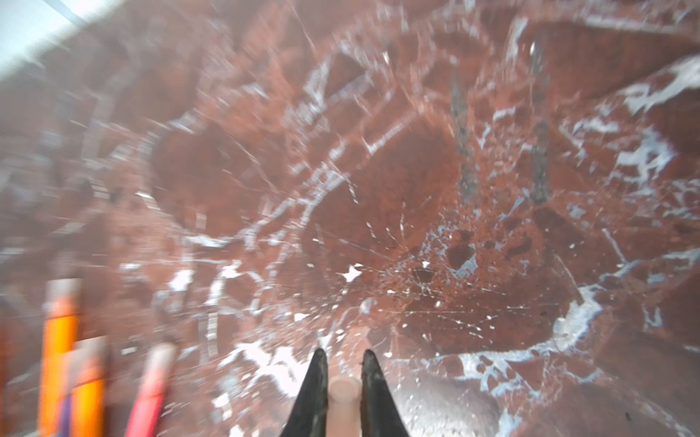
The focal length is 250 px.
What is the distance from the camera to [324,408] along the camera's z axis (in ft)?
0.223

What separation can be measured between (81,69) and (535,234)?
1.739 feet

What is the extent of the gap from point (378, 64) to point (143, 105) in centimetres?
26.3

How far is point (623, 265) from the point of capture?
13.9cm

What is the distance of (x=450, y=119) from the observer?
0.180 metres

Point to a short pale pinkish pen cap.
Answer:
(343, 401)

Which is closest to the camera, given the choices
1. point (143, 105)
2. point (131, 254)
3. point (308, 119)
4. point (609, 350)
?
point (609, 350)

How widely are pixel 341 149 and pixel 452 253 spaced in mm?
111

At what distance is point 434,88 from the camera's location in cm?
18.7

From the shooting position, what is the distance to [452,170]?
0.173m

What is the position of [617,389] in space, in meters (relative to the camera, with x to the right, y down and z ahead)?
(0.148, 0.084, 0.131)

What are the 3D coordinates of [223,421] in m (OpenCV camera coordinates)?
(-0.090, 0.144, 0.188)

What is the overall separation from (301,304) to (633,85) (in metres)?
0.255

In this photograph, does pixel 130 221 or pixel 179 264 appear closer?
pixel 179 264

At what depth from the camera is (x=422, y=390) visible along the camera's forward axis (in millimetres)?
156

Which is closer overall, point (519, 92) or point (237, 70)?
point (519, 92)

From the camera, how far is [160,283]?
0.227 meters

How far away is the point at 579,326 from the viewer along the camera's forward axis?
14.0 cm
